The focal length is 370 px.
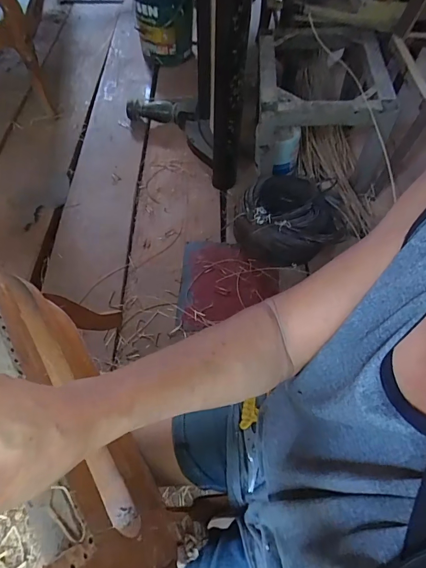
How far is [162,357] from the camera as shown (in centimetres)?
30.5

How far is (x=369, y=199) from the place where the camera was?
1315 millimetres

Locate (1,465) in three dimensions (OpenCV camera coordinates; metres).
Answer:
(-0.103, 0.089, 0.181)

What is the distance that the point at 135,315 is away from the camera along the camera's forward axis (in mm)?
1099

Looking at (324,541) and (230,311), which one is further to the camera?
(230,311)

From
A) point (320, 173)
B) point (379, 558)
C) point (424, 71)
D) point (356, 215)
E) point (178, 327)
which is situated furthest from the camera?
point (424, 71)

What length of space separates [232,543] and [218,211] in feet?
3.262

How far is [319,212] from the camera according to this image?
1.119 meters

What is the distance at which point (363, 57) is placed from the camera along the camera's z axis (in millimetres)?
1415

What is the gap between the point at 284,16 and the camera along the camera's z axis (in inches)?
50.40

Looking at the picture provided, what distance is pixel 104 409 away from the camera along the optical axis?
23.7 centimetres

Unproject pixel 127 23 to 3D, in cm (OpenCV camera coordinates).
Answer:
(-41.2, -124.8, 177.5)

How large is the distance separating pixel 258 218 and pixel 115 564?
94.3 centimetres

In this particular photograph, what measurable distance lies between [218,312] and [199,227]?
0.325 metres

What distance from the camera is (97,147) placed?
56.75 inches

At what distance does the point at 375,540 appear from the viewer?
0.911 feet

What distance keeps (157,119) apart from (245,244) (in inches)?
28.36

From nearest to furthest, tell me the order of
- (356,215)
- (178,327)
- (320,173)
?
(178,327) → (356,215) → (320,173)

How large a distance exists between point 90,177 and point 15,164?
0.814 feet

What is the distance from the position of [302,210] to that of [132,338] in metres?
0.632

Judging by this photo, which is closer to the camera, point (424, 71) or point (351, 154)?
point (351, 154)

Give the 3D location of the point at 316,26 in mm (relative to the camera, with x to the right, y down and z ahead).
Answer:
(357, -893, 1282)

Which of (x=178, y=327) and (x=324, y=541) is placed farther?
(x=178, y=327)
